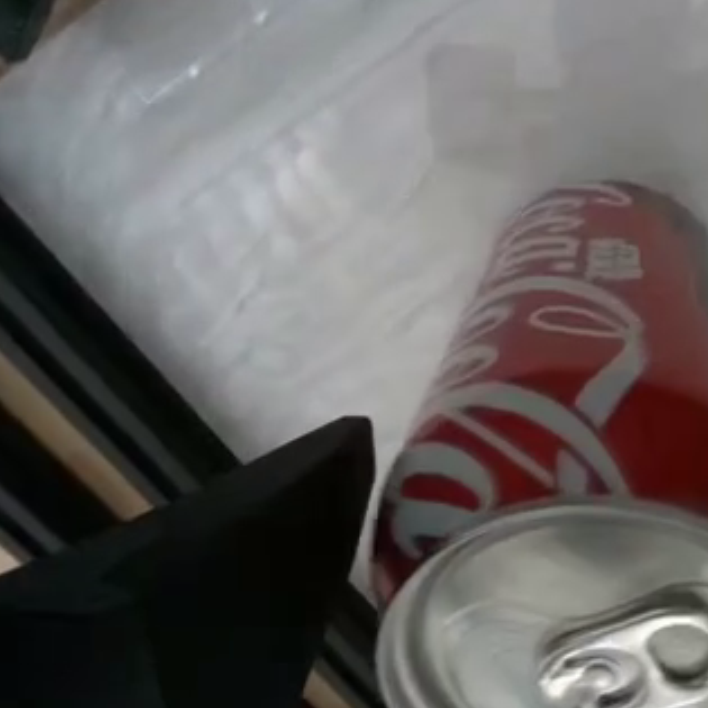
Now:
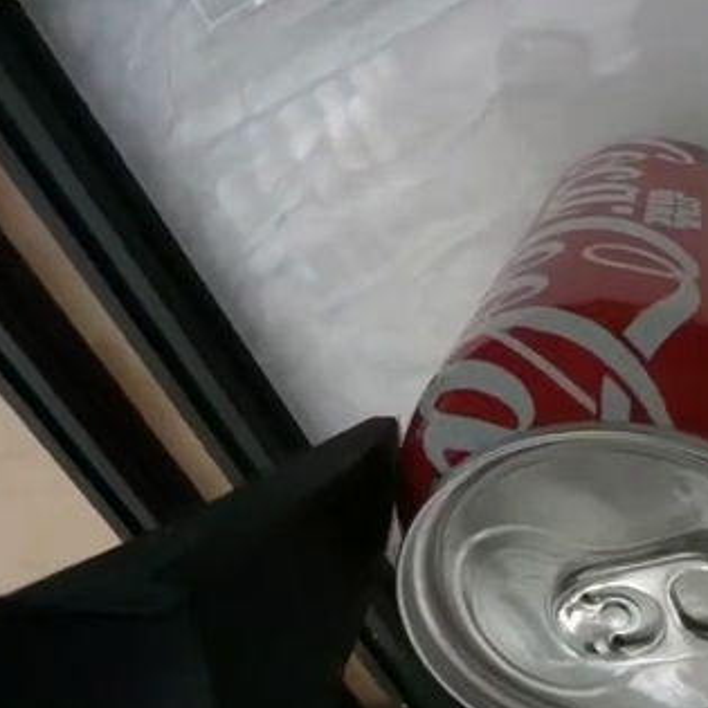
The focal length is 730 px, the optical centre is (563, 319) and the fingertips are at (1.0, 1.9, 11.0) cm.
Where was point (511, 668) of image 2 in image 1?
out of view
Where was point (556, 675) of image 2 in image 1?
out of view
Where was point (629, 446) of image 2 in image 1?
[590, 517]
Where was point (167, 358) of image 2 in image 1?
[141, 464]
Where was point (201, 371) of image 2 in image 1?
[177, 472]
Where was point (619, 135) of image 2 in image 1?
[560, 172]
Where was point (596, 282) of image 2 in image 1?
[543, 350]
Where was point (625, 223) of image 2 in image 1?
[568, 281]
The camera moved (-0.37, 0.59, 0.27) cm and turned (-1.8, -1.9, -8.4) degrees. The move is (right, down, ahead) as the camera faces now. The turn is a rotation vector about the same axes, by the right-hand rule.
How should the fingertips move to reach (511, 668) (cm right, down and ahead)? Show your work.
Match in image 1: out of view, so can't triangulate
Estimated depth ~ 9.1 cm
Right of the camera = (x - centre x) * depth / focal length = (511 - 563) * 9.1 / 730 = -0.6 cm
Down from the camera = (y - centre y) * depth / focal length = (668 - 319) * 9.1 / 730 = 4.4 cm
From the fingertips = (right, down, depth) - fingertips = (-0.6, 4.4, 9.1) - (1.0, 1.9, 11.0) = (-1.6, 2.5, -1.9) cm
Between the fingers? maybe
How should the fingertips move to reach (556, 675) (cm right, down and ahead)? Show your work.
Match in image 1: out of view, so can't triangulate
Estimated depth ~ 9.1 cm
Right of the camera = (x - centre x) * depth / focal length = (556 - 563) * 9.1 / 730 = -0.1 cm
Down from the camera = (y - centre y) * depth / focal length = (675 - 319) * 9.1 / 730 = 4.4 cm
From the fingertips = (right, down, depth) - fingertips = (-0.1, 4.4, 9.1) - (1.0, 1.9, 11.0) = (-1.1, 2.5, -1.9) cm
Between the fingers? maybe
